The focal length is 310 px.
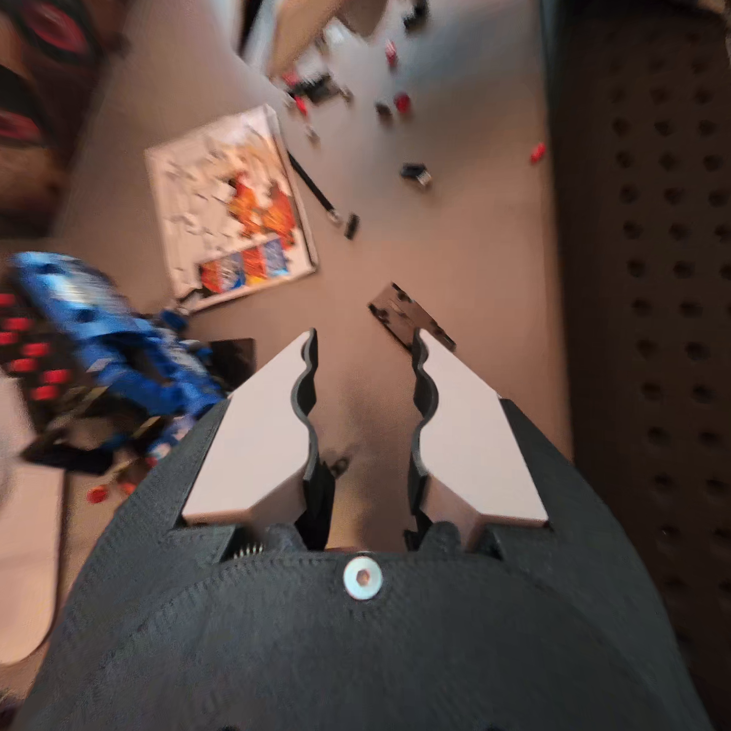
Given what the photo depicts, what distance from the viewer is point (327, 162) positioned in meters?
0.225

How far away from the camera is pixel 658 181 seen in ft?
0.562

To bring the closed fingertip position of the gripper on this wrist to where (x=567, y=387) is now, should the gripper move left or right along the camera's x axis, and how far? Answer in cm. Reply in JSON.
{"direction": "right", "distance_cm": 11.8}

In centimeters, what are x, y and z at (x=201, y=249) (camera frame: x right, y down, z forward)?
(-12.0, -8.5, 22.6)

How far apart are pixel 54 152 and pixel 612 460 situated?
0.433 metres

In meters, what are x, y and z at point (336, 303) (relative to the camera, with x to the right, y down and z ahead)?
(-0.020, -0.042, 0.207)

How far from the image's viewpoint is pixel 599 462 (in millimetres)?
158

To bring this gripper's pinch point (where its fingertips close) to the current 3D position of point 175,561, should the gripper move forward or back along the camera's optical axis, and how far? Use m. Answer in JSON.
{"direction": "back", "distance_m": 0.097}

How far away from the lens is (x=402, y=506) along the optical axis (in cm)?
18.1

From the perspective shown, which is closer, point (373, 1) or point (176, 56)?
point (373, 1)

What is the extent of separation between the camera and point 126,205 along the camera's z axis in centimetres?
24.1

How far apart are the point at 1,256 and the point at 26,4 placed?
0.577 feet

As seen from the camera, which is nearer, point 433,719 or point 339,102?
point 433,719

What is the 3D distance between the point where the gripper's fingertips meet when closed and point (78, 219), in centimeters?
26.8

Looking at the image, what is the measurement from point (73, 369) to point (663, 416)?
0.268 meters

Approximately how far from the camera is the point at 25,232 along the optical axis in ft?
0.780

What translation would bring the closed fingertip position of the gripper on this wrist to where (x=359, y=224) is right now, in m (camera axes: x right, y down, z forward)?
(-0.005, -0.083, 0.062)

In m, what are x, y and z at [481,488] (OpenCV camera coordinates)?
(0.025, 0.027, 0.067)

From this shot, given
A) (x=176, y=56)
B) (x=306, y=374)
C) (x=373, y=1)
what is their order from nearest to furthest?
(x=306, y=374)
(x=373, y=1)
(x=176, y=56)

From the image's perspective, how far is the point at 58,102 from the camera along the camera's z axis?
0.776ft

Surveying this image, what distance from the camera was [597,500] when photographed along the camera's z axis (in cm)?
6.5

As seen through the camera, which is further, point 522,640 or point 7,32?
point 7,32

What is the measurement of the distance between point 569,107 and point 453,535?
0.849ft

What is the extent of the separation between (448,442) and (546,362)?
13.9 cm

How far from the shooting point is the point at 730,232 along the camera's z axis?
16.2 cm

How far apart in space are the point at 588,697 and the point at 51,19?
435 millimetres

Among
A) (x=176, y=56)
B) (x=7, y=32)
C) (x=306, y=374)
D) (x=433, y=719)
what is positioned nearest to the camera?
(x=433, y=719)
